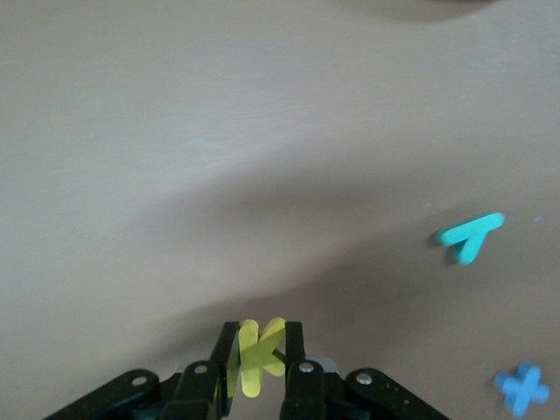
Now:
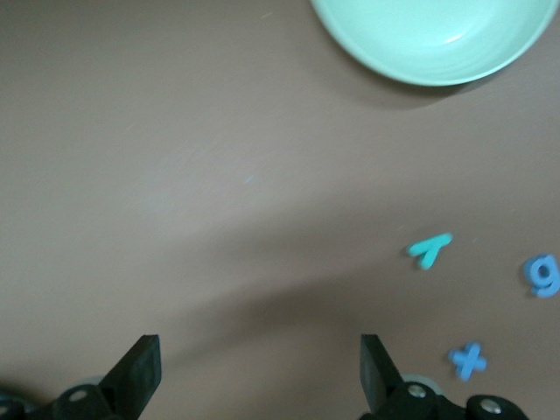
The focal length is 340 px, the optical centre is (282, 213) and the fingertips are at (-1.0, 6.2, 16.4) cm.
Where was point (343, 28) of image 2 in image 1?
out of view
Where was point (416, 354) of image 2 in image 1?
[449, 381]
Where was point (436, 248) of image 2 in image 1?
[480, 234]
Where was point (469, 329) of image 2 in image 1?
[524, 347]
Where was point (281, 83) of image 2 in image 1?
out of view
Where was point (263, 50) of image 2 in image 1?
out of view
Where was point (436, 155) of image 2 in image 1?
[482, 94]
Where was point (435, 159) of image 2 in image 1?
[481, 100]
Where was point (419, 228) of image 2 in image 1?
[457, 205]
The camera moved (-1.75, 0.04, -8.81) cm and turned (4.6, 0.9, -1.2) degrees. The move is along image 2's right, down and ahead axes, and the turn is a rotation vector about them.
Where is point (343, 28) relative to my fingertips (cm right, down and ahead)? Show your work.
Match in image 1: out of view, so can't triangulate
Estimated depth ~ 25.8 cm
Right of the camera ~ 4.7 cm
Down from the camera ~ -14.2 cm
Offset = (right, down, depth) - fingertips = (4.7, -14.2, 25.8) - (-1.0, 6.2, 16.4) = (5.7, -20.4, 9.4) cm
If I closed now, would that point be between the fingertips? no
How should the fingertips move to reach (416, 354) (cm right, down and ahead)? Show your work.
Match in image 1: (449, 381)
Lens distortion: small
With the camera's turn undone = (449, 381) rotated by (-4.6, -0.9, 1.2) degrees = (446, 419)
Parallax in y = 419 - 354 = 65 px
Pixels from centre = 419 - 213 = 206 px
Depth = (focal length * move down - pixels from centre * move ahead) / parallax = (340 * 0.04 - 206 * (-8.81)) / 65 = (13.6 - (-1814.86)) / 65 = 1828.46 / 65 = 28.1 cm
Right of the camera = (x - centre x) * depth / focal length = (416 - 282) * 28.1 / 340 = 11.1 cm
Down from the camera = (y - centre y) * depth / focal length = (354 - 213) * 28.1 / 340 = 11.7 cm
Offset = (right, down, depth) - fingertips = (11.1, 11.7, 28.1) - (-1.0, 6.2, 16.4) = (12.1, 5.5, 11.7) cm
If I closed now, would that point be between the fingertips? no
